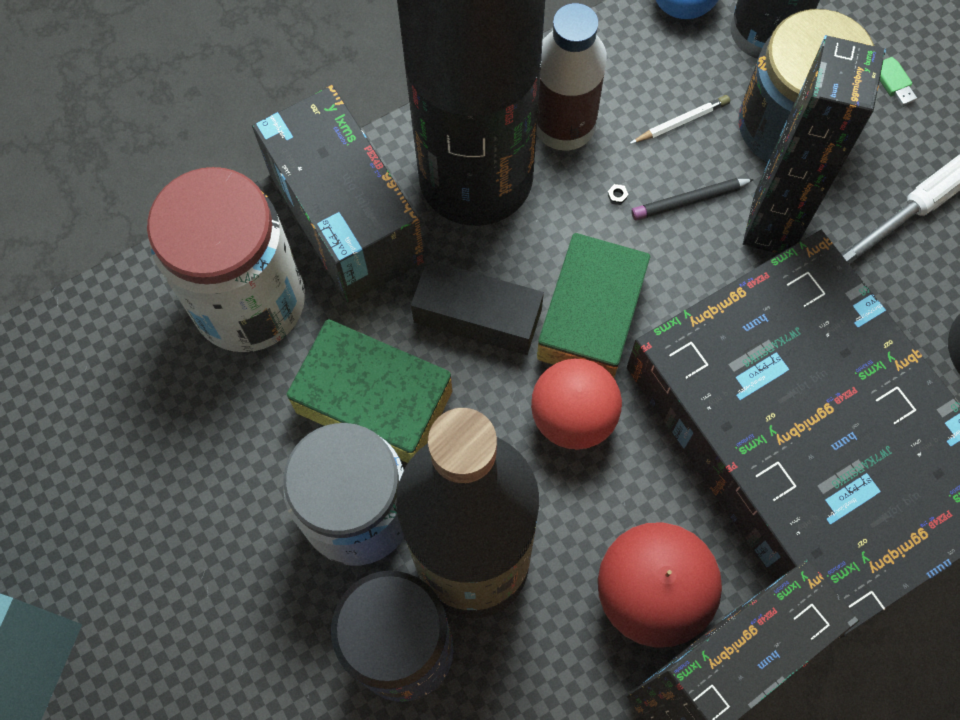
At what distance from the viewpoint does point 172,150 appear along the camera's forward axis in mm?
1653

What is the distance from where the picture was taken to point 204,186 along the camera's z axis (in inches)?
29.23

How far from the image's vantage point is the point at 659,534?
734 millimetres

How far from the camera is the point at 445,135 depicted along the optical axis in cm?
76.3

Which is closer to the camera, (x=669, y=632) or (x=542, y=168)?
(x=669, y=632)

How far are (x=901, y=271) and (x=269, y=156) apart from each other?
1.538 ft

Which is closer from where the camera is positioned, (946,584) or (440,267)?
(440,267)

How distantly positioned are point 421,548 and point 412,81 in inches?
11.95

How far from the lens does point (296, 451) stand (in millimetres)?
719

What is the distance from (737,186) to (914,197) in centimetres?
12.9

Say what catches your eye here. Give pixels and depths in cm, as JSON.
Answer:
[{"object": "plug", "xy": [896, 82], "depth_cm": 90.8}, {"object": "box", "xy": [814, 142], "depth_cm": 72.4}]

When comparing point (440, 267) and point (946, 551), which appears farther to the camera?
point (440, 267)

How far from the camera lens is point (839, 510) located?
74.3cm

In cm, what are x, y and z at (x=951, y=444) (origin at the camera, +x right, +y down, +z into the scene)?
(30.6, 5.5, 75.6)

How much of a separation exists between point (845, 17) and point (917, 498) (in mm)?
339

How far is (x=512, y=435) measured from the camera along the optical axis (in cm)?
82.3

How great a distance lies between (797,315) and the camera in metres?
0.788

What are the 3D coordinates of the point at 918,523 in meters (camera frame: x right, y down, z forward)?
(0.278, 0.104, 0.739)
